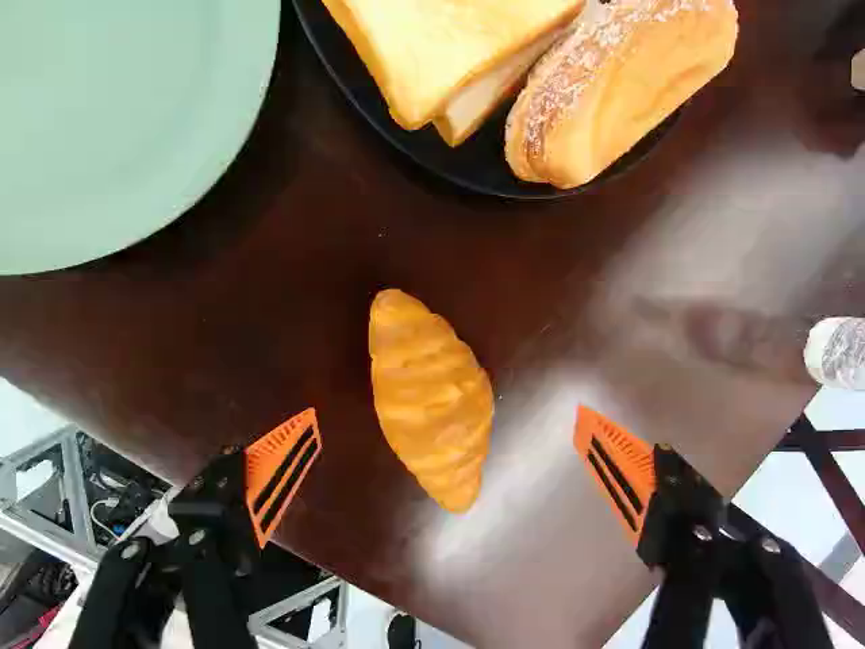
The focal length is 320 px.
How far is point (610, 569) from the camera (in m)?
0.274
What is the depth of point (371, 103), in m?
0.166
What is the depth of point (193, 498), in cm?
10.5
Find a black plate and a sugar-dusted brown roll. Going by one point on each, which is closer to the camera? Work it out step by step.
Black plate: at (419, 145), depth ≈ 17.5 cm
Sugar-dusted brown roll: at (621, 88), depth ≈ 14.6 cm
Compare the depths: 14.6 < 17.5
Closer: sugar-dusted brown roll
